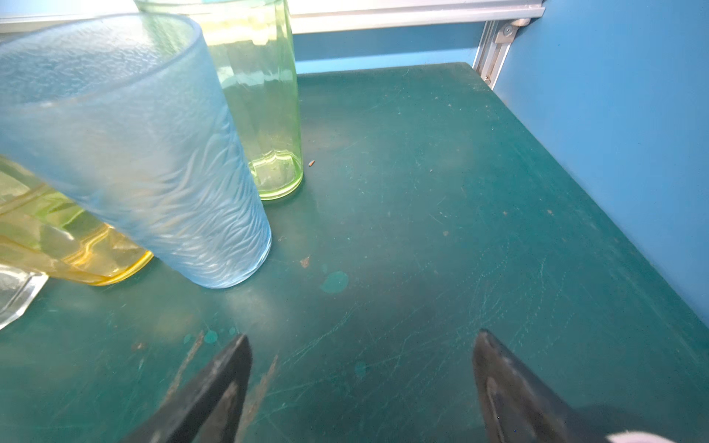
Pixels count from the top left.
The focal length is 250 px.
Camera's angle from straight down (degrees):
36
